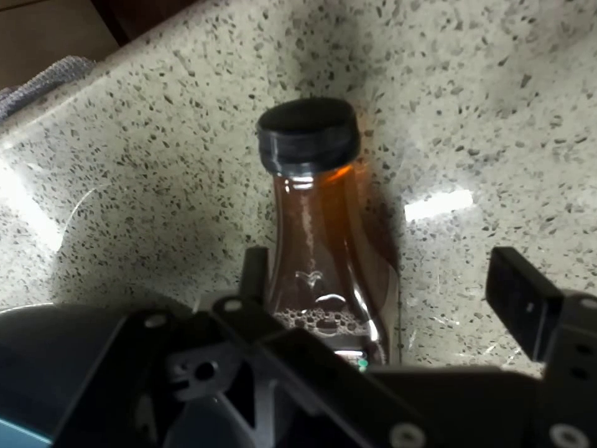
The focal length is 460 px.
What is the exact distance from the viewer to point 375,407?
7.5 cm

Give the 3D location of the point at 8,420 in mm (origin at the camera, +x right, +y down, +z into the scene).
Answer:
(-128, 86, 200)

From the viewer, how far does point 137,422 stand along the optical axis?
81 mm

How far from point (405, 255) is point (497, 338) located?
75 mm

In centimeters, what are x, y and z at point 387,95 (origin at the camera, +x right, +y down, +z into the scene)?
(3.9, -5.6, 19.9)

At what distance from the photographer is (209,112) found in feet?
0.740

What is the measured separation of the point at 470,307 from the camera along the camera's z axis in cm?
25.1

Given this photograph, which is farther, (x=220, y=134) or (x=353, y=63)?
(x=220, y=134)

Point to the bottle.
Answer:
[320,242]

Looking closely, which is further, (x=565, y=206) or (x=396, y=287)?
(x=396, y=287)

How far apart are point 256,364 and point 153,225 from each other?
7.95 inches

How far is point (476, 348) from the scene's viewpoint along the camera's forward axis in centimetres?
26.7

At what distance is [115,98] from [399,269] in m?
0.175

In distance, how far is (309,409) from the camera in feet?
0.267

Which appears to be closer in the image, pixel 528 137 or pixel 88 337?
pixel 528 137

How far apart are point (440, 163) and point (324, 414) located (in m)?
0.158

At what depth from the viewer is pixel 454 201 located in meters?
0.218

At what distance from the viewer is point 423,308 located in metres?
0.260
